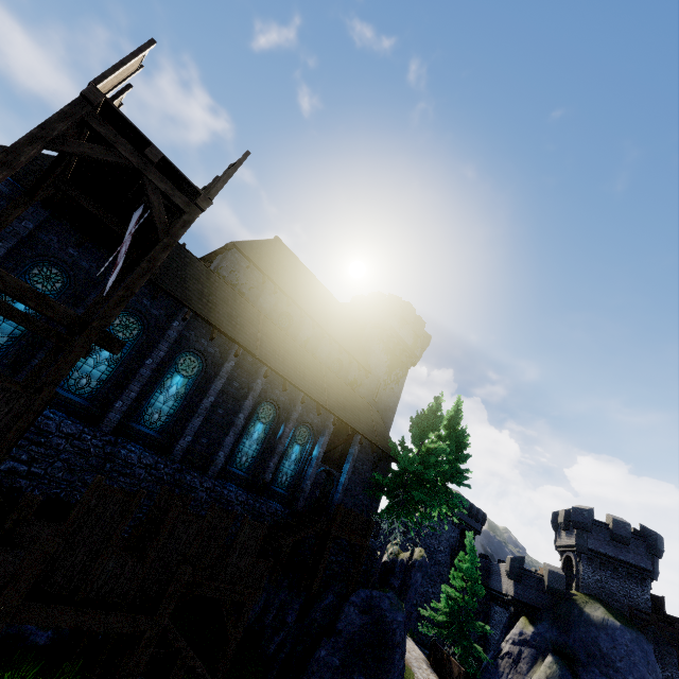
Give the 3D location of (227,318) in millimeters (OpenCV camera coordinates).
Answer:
(-5677, -1049, 17219)

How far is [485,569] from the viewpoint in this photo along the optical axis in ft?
134

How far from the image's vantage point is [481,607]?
129 ft

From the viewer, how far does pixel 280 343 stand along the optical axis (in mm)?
20453

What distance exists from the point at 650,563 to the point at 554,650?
38.4 ft

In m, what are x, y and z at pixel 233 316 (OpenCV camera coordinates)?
(-5.54, -1.20, 17.81)

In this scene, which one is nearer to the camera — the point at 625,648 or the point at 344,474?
the point at 344,474

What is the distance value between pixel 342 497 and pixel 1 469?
16.5 metres

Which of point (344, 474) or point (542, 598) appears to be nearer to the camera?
point (344, 474)

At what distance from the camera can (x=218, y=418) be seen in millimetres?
16469

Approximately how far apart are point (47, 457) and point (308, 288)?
1920 centimetres

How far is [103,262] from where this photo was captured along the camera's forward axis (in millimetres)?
13453

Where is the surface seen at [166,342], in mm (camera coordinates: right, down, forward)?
(-7437, 114, 14555)

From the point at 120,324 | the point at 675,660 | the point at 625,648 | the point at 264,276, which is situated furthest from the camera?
the point at 675,660

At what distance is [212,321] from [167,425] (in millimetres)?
5021

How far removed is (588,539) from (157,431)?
1438 inches

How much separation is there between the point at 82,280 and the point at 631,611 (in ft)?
140

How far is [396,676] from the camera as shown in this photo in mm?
16984

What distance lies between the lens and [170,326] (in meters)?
14.9

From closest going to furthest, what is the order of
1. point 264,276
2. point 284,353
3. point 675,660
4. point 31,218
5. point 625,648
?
point 31,218
point 284,353
point 264,276
point 625,648
point 675,660

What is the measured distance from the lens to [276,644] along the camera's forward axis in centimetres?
1600

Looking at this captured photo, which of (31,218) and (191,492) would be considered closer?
(31,218)

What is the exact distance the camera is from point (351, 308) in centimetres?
3519
